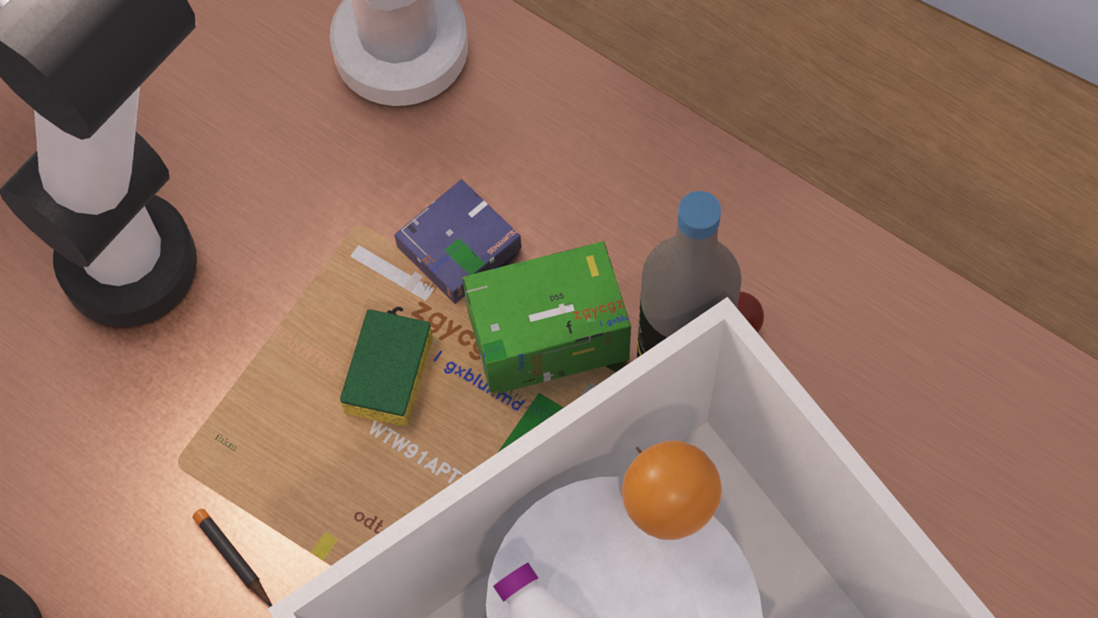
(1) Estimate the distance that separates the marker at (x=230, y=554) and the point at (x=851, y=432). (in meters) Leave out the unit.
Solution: 0.53
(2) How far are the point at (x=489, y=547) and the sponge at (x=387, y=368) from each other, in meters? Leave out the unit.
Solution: 0.19
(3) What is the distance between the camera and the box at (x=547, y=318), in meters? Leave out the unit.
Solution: 1.49
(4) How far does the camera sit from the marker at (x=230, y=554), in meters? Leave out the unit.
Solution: 1.48
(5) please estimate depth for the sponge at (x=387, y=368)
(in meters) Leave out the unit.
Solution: 1.52
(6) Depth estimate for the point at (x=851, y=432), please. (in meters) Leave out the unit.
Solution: 1.53
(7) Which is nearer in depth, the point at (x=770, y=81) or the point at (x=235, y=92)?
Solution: point at (x=235, y=92)
